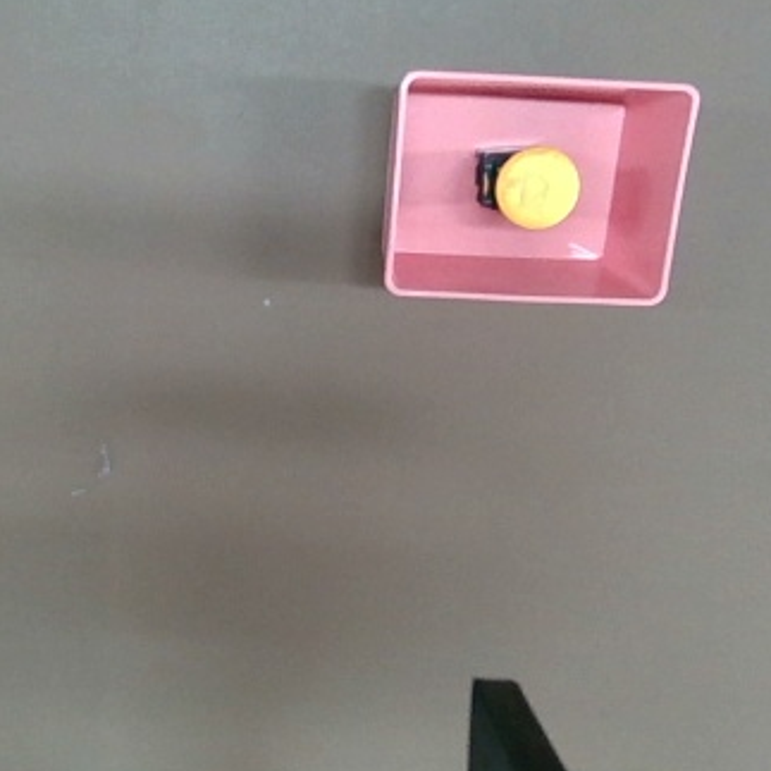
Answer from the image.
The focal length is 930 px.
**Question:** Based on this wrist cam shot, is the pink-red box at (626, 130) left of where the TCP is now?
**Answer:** No

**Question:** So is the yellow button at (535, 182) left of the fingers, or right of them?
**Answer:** right

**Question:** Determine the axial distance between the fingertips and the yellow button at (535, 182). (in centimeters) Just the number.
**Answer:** 28.9

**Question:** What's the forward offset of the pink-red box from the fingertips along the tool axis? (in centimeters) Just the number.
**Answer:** 36.0

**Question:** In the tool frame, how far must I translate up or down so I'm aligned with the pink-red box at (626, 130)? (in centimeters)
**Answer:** 14.9 up

